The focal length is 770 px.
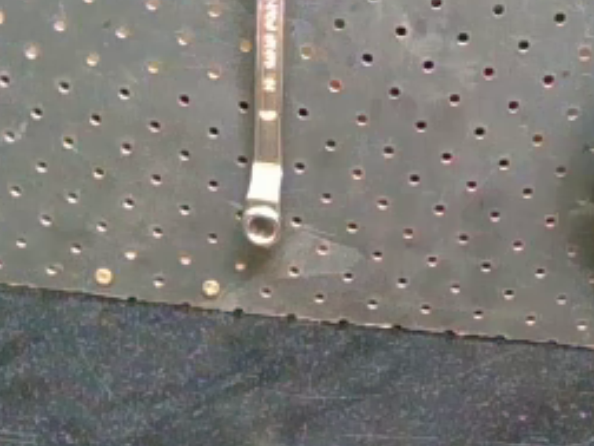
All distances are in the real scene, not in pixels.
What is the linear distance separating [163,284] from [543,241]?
182 millimetres

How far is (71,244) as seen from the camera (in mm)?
380

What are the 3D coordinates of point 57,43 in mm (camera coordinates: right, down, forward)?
(-99, -75, 341)

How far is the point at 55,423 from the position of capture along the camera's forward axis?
12.43 inches

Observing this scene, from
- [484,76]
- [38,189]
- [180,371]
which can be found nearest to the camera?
[484,76]

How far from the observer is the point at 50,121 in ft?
1.17

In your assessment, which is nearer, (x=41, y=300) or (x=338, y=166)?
(x=338, y=166)

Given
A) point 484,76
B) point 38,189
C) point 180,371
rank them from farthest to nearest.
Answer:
1. point 38,189
2. point 180,371
3. point 484,76

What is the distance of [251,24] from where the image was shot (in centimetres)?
32.6

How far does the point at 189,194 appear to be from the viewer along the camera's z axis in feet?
1.18

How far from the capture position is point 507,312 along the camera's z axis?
0.36m

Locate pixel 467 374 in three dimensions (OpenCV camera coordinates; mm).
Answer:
(79, 70, 344)

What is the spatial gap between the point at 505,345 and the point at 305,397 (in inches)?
4.12

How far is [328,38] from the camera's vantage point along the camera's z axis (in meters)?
0.32

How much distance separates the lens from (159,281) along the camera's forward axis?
1.250ft

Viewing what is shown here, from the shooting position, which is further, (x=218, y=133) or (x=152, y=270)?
(x=152, y=270)

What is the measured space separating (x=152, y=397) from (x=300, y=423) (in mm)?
64

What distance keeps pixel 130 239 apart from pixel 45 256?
0.04 meters

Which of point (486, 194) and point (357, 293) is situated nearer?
point (486, 194)

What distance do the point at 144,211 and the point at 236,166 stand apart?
50 millimetres

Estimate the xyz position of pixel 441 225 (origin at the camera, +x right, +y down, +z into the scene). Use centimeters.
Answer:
(6.7, 0.1, 34.7)

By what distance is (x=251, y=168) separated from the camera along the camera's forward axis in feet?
1.15

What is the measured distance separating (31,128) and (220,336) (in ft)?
0.41
